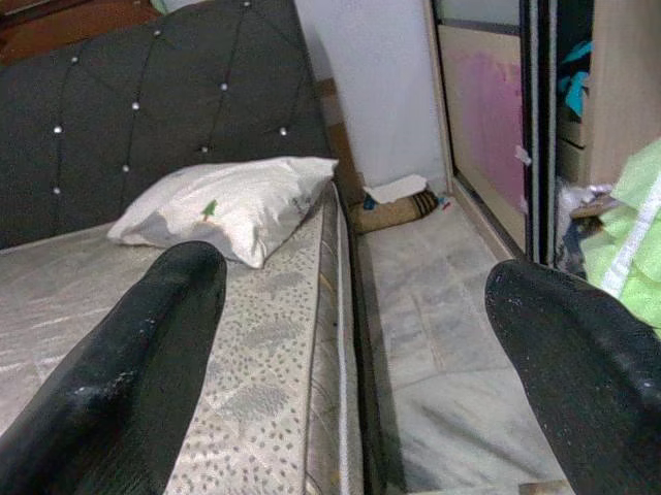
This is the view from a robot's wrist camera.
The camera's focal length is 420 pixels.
what depth is the open wardrobe at (547, 113) at
Answer in cm. Reply in plain English.
Roughly 96.3 cm from the viewpoint.
The point at (481, 386) vs the point at (496, 475): is the first one farther from the camera?
yes
I'm trying to tell which is farther from the camera, the white pillow at (232, 206) or the point at (377, 334). Reply in plain English.
It's the point at (377, 334).
distance the point at (634, 209) and the point at (624, 266)
Answer in cm. Reply in plain English.
Straight line: 9.8 cm.
How far into the scene is the point at (634, 209), counting from the camera? Answer in cm. Reply in plain English.
I'd say 71.5 cm.
